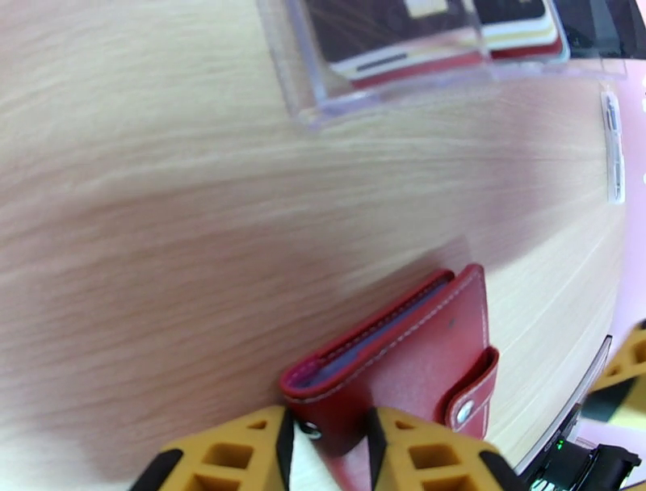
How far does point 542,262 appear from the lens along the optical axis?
166 millimetres

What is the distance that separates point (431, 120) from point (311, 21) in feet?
0.17

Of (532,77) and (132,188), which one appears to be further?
(532,77)

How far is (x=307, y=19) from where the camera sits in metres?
0.07

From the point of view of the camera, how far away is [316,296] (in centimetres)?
9.1

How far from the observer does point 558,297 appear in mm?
193

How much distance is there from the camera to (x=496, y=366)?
0.12 m

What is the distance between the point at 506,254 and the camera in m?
0.14

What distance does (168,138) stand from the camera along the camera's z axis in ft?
0.21

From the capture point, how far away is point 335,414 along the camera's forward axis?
8.3 centimetres

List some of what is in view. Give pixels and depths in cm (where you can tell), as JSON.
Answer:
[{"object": "cropped cards", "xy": [388, 33], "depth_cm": 6.2}, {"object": "clear stand", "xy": [323, 104]}, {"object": "closed wallet", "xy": [403, 347], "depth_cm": 9.2}]

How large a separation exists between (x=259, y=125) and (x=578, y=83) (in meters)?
0.28

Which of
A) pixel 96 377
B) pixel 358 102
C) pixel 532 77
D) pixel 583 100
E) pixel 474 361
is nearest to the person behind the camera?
pixel 96 377

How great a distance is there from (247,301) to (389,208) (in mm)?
49

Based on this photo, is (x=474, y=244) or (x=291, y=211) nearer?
(x=291, y=211)

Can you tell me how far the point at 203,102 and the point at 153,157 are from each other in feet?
0.06

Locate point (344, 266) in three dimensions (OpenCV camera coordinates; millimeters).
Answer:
(5, 4, 94)

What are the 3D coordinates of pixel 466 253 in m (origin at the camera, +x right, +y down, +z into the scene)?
(0.054, 0.001, 0.123)
